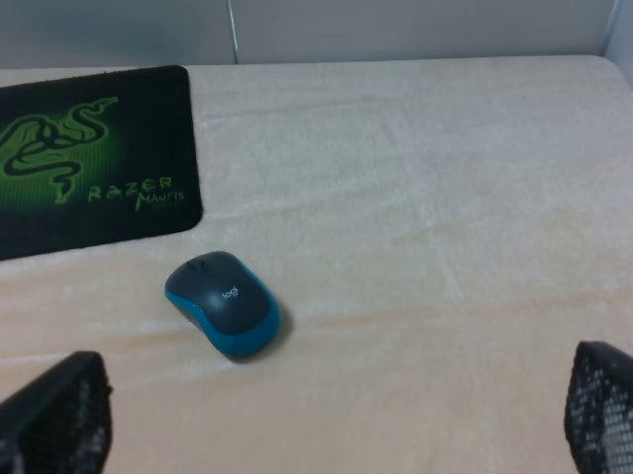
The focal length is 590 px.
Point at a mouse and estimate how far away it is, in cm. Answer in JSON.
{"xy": [214, 288], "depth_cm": 40.2}
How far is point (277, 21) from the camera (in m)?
0.63
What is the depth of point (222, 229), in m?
0.49
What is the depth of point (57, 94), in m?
0.63
